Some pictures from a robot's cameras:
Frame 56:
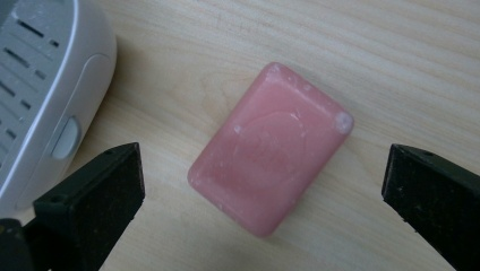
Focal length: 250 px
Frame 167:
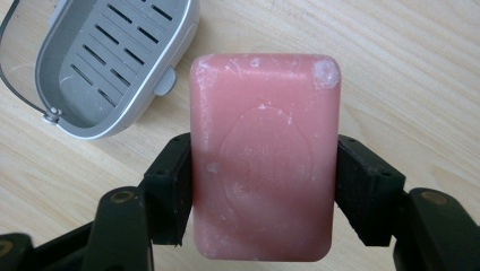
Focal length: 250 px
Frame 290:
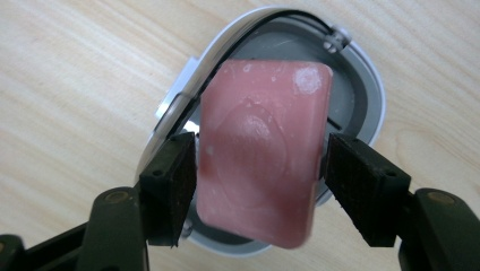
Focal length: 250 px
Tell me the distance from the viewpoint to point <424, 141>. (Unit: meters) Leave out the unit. 0.165
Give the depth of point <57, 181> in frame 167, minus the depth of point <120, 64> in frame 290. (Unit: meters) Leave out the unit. 0.054
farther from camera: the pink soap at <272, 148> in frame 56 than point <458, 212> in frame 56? Yes
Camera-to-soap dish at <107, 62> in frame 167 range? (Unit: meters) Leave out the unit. 0.165
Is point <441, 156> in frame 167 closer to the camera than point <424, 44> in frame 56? No
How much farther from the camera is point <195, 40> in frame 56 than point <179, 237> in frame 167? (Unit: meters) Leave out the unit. 0.076
